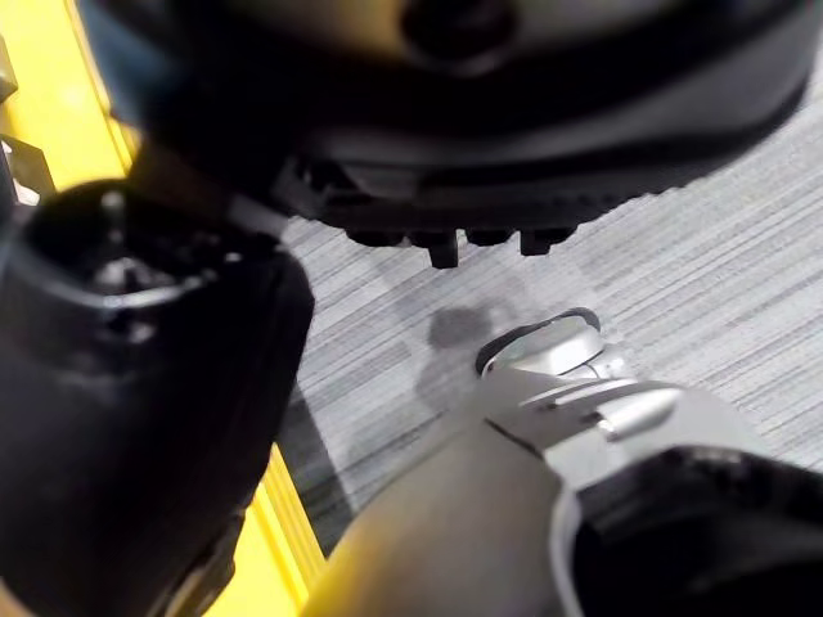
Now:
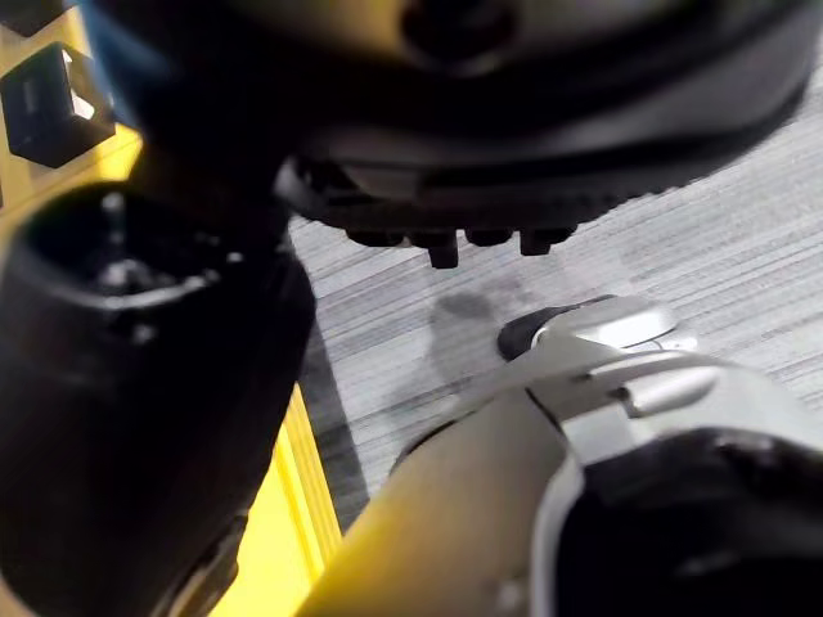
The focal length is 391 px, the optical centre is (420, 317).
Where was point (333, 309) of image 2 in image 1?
[309, 356]
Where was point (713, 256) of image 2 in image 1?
[667, 256]
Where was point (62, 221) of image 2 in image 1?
on the gripper
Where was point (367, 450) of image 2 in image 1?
[359, 498]
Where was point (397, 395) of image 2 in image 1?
[385, 436]
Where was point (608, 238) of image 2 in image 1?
[566, 252]
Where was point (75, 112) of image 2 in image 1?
[19, 201]
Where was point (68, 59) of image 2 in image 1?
[8, 150]
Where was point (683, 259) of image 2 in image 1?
[640, 262]
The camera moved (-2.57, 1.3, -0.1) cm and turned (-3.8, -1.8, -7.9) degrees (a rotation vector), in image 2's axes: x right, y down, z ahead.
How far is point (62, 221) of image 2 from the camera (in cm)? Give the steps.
Match in image 1: it moves with the camera, so can't triangulate
Estimated depth ≈ 4.4 cm
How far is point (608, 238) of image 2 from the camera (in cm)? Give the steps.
Match in image 1: (566, 252)
Lens distortion: small
With the camera's turn undone = (566, 252) rotated by (3.8, 1.8, 7.9) degrees = (592, 246)
Shift in x = 592 − 608 = -16 px
Pixels from centre = 592 − 420 = 172 px
Depth = (focal length × move right − pixels from centre × move ahead) ÷ shift = (391 × (-2.57) − 172 × (-0.1)) ÷ (-16) = (-1004.87 − (-17.2)) ÷ (-16) = -987.67 ÷ (-16) = 61.7 cm
